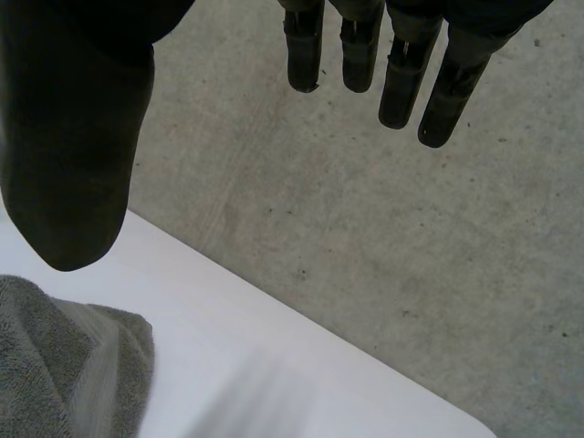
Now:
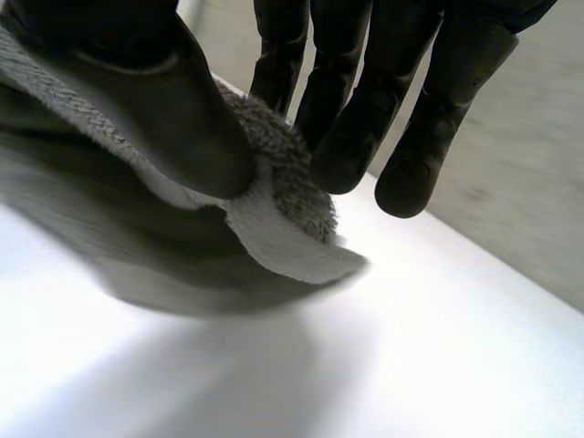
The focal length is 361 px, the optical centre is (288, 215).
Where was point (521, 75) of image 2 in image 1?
[320, 176]
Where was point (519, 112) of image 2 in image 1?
[323, 206]
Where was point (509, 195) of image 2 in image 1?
[324, 274]
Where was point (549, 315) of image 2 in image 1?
[358, 378]
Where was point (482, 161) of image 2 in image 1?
[301, 245]
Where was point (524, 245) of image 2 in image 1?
[340, 314]
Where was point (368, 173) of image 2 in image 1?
[207, 261]
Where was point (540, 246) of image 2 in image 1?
[352, 314]
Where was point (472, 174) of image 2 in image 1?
[294, 257]
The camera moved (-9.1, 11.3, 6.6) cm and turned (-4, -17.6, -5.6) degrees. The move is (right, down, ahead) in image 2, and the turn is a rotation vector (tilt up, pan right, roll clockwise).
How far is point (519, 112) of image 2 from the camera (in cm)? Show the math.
In image 1: (323, 206)
Lens distortion: small
Without the rotation = (323, 206) rotated by (4, 17.6, 5.6) degrees = (445, 188)
Shift in y = 188 − 112 = 76 px
Pixels from centre = 188 − 215 = -27 px
Depth = (focal length × move down − pixels from centre × move ahead) / shift = (361 × 11.3 − (-27) × 6.6) / 76 = (4079.3 − (-178.2)) / 76 = 4257.5 / 76 = 56.0 cm
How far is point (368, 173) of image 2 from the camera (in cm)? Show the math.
In image 1: (207, 261)
Lens distortion: small
Without the rotation = (207, 261) rotated by (4, 17.6, 5.6) degrees = (317, 232)
Shift in y = 232 − 173 = 59 px
Pixels from centre = 232 − 215 = 17 px
Depth = (focal length × move down − pixels from centre × move ahead) / shift = (361 × 11.3 − 17 × 6.6) / 59 = (4079.3 − 112.2) / 59 = 3967.1 / 59 = 67.2 cm
